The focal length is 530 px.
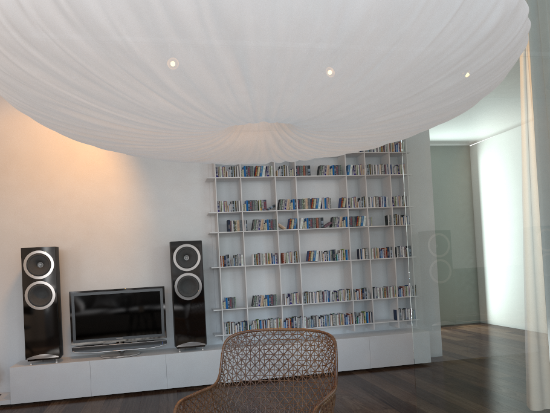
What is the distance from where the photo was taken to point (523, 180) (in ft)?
7.22

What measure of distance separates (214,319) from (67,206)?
1.73 m

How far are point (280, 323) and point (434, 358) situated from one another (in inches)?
90.5

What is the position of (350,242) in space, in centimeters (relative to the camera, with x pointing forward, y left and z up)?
(551, -78, -38)

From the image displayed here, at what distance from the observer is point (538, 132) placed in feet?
6.94

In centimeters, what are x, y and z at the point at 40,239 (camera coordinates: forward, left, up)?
(491, 214, -30)

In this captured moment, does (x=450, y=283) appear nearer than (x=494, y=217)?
No

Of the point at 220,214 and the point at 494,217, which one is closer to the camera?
the point at 494,217

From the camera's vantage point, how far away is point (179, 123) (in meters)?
1.36

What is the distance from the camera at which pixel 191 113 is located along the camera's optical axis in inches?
51.1

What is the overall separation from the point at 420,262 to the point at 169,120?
2135mm

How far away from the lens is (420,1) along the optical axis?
1022mm

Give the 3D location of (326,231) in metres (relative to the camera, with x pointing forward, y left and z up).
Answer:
(5.47, -0.52, -0.26)

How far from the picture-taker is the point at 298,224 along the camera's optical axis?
17.0ft

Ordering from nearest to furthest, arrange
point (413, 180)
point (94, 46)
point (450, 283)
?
point (94, 46) < point (450, 283) < point (413, 180)

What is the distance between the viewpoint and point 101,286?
4.97 m

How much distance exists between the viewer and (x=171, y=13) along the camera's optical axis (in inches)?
38.3

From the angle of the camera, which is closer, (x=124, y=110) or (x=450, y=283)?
(x=124, y=110)

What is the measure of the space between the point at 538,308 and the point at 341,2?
1.65m

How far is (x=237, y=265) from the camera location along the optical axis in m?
5.04

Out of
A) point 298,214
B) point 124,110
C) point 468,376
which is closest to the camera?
point 124,110

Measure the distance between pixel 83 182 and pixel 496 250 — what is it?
3875 mm

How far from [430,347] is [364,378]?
75.0 inches
